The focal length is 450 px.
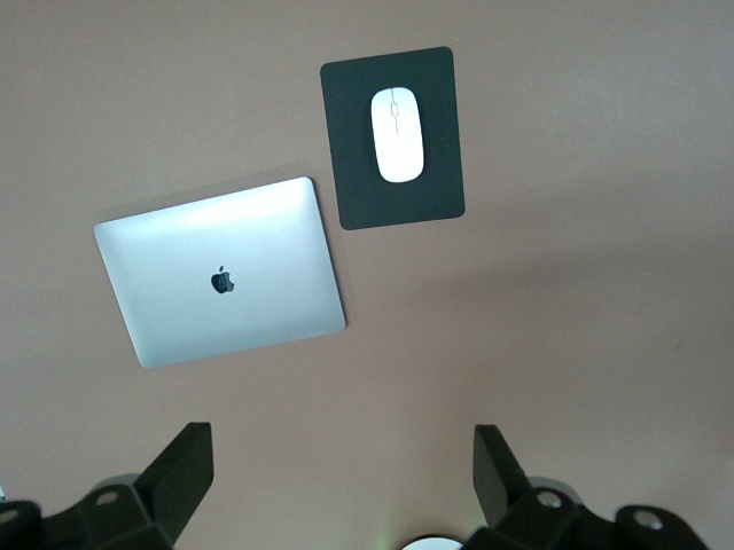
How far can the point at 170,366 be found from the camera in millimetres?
641

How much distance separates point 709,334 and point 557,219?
0.894 feet

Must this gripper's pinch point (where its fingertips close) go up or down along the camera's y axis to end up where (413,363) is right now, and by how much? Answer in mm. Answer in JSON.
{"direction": "down", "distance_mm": 57}

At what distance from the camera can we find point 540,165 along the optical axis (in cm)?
56.7

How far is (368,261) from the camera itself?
23.62 inches

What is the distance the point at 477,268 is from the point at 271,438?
391 mm

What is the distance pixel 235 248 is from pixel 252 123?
163 millimetres

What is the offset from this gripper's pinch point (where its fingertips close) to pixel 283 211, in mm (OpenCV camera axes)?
(-103, -152, 416)

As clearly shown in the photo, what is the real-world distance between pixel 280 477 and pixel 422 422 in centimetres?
23.5

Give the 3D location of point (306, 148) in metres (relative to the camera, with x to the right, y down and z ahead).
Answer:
(-0.082, -0.169, 0.570)

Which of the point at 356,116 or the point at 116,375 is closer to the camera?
the point at 356,116

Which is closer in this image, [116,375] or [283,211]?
[283,211]

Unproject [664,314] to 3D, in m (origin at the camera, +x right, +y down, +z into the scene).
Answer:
(0.404, 0.048, 0.605)

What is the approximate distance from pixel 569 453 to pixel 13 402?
2.737 feet

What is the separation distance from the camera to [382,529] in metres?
0.692

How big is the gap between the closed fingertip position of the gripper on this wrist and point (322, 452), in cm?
54.1

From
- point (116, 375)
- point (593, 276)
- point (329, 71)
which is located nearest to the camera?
point (329, 71)

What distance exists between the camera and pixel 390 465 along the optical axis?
667mm

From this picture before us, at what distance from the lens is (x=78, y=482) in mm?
688

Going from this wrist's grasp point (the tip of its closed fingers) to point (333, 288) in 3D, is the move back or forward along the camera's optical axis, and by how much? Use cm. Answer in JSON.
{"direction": "forward", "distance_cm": 43.8}

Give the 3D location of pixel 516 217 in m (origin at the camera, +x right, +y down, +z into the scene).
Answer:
(0.192, -0.082, 0.582)

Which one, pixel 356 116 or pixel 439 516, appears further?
pixel 439 516

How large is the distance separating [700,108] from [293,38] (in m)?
0.511

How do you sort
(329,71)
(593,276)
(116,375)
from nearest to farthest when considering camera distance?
(329,71)
(593,276)
(116,375)

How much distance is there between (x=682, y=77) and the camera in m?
0.540

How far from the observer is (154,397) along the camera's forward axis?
65.3 cm

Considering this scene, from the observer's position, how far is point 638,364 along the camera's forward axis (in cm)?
62.2
